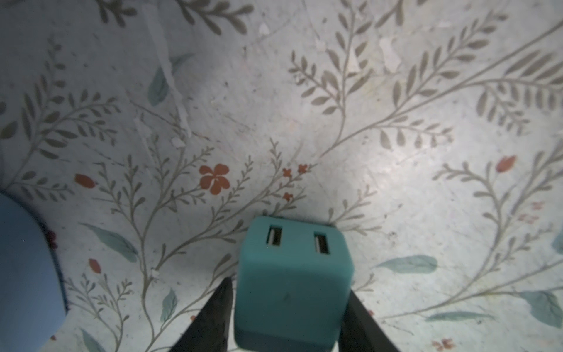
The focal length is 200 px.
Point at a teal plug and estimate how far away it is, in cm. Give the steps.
Pixel: (296, 265)
Endpoints: (237, 280), (348, 297)
Apparent span = sqrt((348 - 237)^2 + (297 - 280)^2) = 112 px
True span: about 3.9 cm
Distance = focal length * true span / apparent span = 200 * 3.9 / 112 = 7.0 cm
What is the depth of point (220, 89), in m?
0.072
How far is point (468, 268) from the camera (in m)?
0.088
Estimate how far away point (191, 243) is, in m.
0.098
